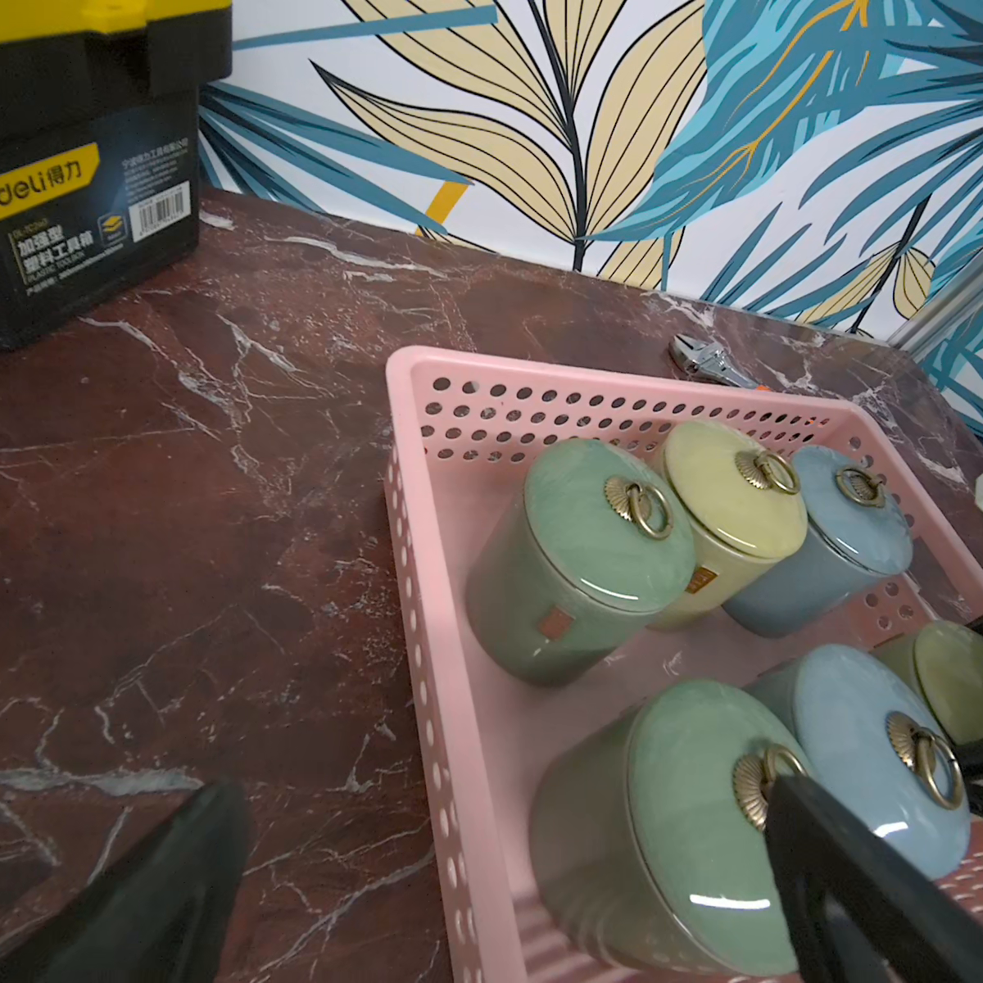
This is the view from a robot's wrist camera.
Scanning the image column by column from left to right, which do you reach first, the green-lidded canister seen at (x=979, y=694) or the green canister seen at (x=586, y=561)?
Answer: the green canister
Wedging a spacer between the green-lidded canister seen at (x=979, y=694) and the green canister seen at (x=586, y=561), should it be placed just left or right of the green canister seen at (x=586, y=561) in the image?
Answer: right
